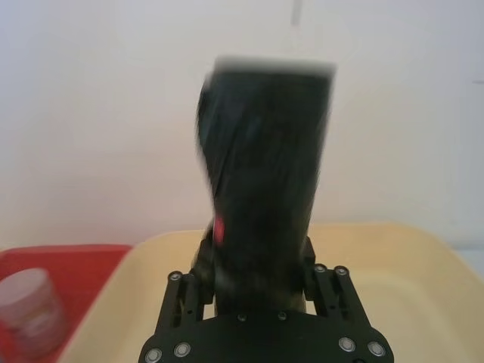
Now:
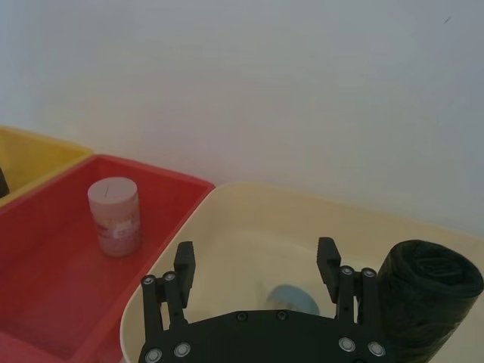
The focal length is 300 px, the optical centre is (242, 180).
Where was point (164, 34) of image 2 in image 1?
[47, 117]
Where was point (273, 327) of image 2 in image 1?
on the gripper
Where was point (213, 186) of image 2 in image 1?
[131, 247]
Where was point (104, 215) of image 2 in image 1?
[12, 315]
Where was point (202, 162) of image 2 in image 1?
[123, 226]
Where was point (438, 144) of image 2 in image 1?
[323, 150]
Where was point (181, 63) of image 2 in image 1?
[72, 139]
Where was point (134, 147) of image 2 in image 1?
[51, 230]
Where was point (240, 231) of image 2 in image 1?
hidden
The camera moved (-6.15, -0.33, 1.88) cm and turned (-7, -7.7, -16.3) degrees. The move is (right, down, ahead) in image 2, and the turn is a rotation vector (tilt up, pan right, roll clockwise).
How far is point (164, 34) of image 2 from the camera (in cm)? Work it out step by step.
Same point in image 1: (47, 117)
Lens distortion: small
Without the rotation = (47, 117) rotated by (7, 7.7, 16.3) degrees = (122, 38)
Shift in x = 122 - 164 = -42 px
Pixels from centre = 122 - 242 = -120 px
Depth = (focal length · move right - pixels from centre · move ahead) / shift = (300 · (-6.15) - (-120) · 1.88) / (-42) = (-1845 - (-225.6)) / (-42) = -1619.4 / (-42) = 38.6 cm
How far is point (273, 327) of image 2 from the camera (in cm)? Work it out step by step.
Same point in image 1: it moves with the camera, so can't triangulate
Estimated depth ≈ 10.6 cm
